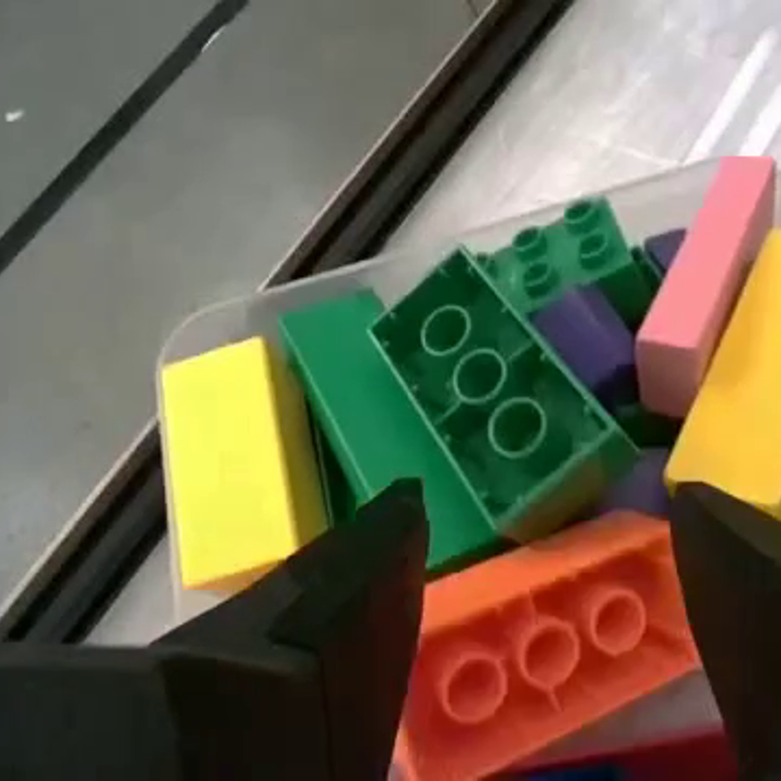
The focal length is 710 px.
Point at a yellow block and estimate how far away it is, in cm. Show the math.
Pixel: (235, 461)
Opposite edges: (166, 475), (316, 453)
Size in the image = √((316 − 166)² + (475 − 453)²) = 152 px
Real size ≈ 3.7 cm
Distance = focal length × real size ÷ size in the image = 710 × 3.7 ÷ 152 = 17.3 cm
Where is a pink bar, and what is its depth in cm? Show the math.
Pixel: (708, 257)
Opposite edges: (668, 264), (735, 295)
Size in the image = √((735 − 668)² + (295 − 264)²) = 74 px
Real size ≈ 1.7 cm
Distance = focal length × real size ÷ size in the image = 710 × 1.7 ÷ 74 = 16.3 cm
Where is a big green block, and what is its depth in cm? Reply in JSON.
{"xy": [493, 413], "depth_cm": 15.4}
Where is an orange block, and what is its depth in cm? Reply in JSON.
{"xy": [558, 630], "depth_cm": 13.4}
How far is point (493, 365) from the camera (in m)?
0.159
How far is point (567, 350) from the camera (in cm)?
16.8
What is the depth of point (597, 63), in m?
0.304
